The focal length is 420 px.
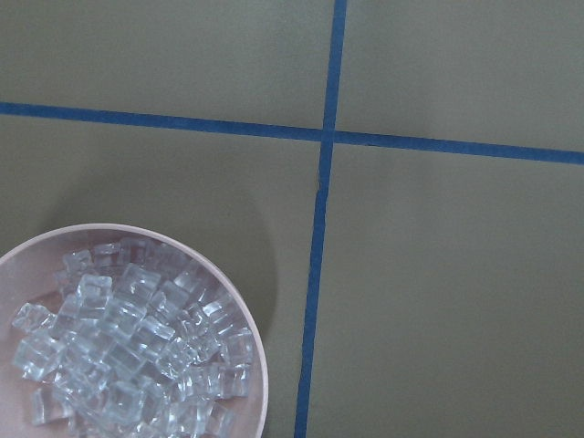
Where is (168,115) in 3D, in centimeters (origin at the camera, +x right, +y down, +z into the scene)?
(-10.3, -8.4, 34.7)

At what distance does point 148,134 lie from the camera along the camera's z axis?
348mm

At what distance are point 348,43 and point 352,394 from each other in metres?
0.292

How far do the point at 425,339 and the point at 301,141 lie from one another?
19.6 centimetres

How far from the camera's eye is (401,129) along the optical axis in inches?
13.66

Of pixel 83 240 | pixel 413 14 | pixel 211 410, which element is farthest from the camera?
pixel 413 14

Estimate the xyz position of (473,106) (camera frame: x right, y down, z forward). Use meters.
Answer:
(0.148, -0.091, 0.346)

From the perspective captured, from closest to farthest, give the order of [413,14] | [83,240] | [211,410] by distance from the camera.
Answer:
[83,240], [211,410], [413,14]

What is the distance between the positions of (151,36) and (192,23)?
1.39 inches

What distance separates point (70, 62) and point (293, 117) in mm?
188

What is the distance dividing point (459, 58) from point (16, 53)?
0.363 m

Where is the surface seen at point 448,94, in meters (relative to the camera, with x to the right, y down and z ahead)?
(0.127, -0.101, 0.346)

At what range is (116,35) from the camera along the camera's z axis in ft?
1.130

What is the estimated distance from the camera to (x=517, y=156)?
0.348m

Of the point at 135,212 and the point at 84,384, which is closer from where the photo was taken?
the point at 84,384

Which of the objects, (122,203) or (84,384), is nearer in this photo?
(84,384)

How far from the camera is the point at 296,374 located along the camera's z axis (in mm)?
357

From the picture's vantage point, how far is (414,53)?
34.4 cm

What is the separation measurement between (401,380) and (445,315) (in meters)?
0.067

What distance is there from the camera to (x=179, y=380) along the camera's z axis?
0.305m

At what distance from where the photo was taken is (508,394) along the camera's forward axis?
1.170 feet

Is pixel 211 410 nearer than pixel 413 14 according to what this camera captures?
Yes

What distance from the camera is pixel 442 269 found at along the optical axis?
1.155ft
